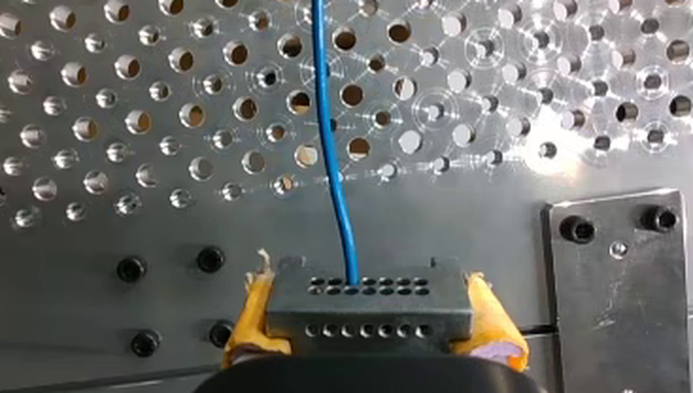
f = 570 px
**Question:** If I'm looking through this camera, how far away is the spot at pixel (680, 371)? In inches, please. Leave out the unit.
**Answer:** 8.6

**Question:** Distance of the spot at pixel (265, 27) from camera < 4 inches? (yes/no)
**Answer:** no

**Question:** What depth does the camera see the spot at pixel (384, 93) at? In inches, please. Leave out the unit.
**Answer:** 8.4

**Question:** how much further is the spot at pixel (34, 282) than the spot at pixel (369, 324) from the cam
In inches, please. Leave out the unit.
**Answer:** 4.5

**Question:** Given 20 inches, is the spot at pixel (76, 136) nearer the camera than that? (yes/no)
**Answer:** yes

